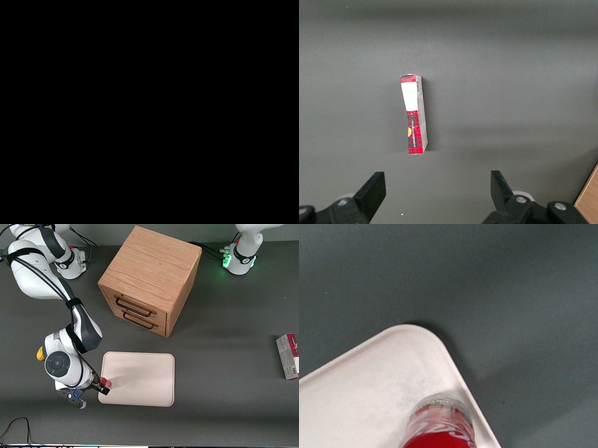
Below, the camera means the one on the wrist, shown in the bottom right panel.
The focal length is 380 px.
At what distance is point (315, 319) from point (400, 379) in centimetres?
8.3

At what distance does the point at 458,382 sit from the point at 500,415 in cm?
4.4

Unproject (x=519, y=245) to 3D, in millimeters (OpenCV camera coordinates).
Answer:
(54, -69, 299)

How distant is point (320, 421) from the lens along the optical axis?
296 millimetres

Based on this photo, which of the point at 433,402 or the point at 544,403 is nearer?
the point at 433,402

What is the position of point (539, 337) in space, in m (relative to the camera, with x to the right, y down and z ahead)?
(0.071, 0.002, 0.301)

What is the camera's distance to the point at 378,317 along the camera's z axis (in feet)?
0.97

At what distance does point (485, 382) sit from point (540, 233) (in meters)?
0.12

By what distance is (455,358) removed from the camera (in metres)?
0.30

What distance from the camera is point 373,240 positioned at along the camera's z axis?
0.29 metres

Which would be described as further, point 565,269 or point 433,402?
point 565,269

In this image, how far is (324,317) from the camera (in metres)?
0.29

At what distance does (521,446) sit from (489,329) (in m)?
0.10

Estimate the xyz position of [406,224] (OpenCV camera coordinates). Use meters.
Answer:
(-0.033, -0.085, 0.295)

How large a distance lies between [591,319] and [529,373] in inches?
2.50

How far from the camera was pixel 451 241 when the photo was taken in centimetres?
29.7

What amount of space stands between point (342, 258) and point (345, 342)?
0.07 meters

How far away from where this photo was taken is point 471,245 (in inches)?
11.71

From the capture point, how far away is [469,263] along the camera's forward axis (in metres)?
0.30

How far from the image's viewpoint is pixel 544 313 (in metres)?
0.30
